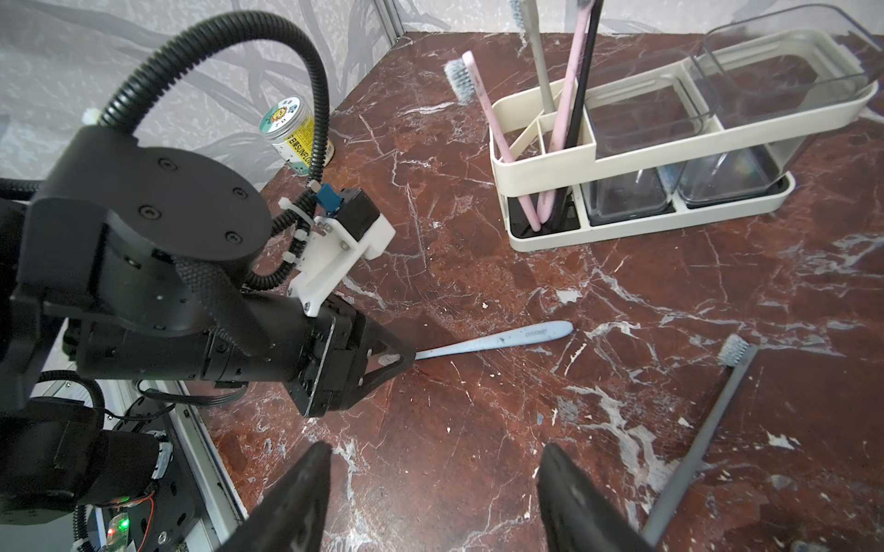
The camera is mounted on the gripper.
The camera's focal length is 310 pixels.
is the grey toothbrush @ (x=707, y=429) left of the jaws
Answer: No.
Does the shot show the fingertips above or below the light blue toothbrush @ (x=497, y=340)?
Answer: The fingertips appear below the light blue toothbrush @ (x=497, y=340) in the shot.
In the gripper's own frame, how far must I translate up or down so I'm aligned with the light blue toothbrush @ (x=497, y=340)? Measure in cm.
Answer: In the gripper frame, the vertical correction needed to align with the light blue toothbrush @ (x=497, y=340) is 9.2 centimetres down.
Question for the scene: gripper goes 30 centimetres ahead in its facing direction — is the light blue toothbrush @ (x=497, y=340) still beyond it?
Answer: No.
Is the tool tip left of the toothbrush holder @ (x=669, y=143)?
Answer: Yes.
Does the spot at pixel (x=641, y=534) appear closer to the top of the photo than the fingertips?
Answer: No.
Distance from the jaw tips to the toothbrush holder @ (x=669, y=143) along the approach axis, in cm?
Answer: The axial distance from the jaws to the toothbrush holder @ (x=669, y=143) is 17.2 centimetres.
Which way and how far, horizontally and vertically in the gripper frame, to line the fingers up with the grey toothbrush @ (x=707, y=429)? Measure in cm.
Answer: Aligning the claw with the grey toothbrush @ (x=707, y=429) in the gripper's frame takes 18.6 centimetres right and 9.2 centimetres down.
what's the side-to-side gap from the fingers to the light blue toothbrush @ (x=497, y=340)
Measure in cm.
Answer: To be in line with the light blue toothbrush @ (x=497, y=340), the fingertips should slide 6.0 centimetres right.
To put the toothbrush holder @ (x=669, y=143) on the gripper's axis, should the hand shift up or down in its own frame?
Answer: In the end effector's frame, the vertical direction toward the toothbrush holder @ (x=669, y=143) is up.
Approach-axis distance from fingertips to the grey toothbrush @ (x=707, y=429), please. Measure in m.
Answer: To be level with the grey toothbrush @ (x=707, y=429), the gripper must still advance 0.085 metres.
